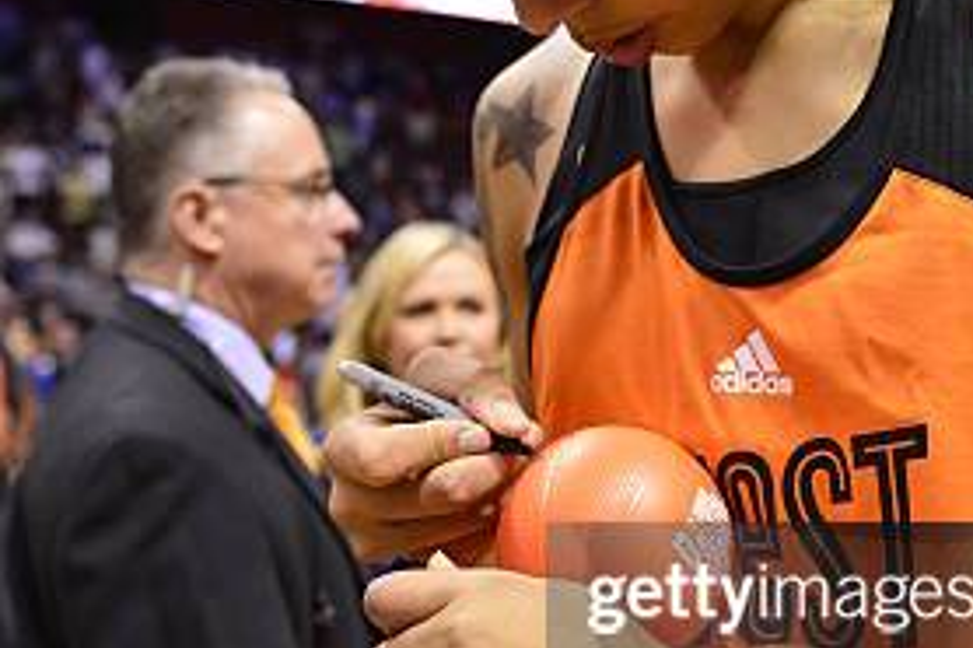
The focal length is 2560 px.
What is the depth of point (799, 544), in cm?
131.5
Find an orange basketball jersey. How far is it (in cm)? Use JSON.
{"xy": [901, 436], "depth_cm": 128.8}
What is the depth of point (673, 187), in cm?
140.4
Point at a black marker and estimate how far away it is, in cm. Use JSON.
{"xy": [421, 404], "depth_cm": 131.5}
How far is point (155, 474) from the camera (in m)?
2.055
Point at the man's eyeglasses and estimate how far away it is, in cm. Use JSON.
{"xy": [295, 190], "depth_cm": 252.4}
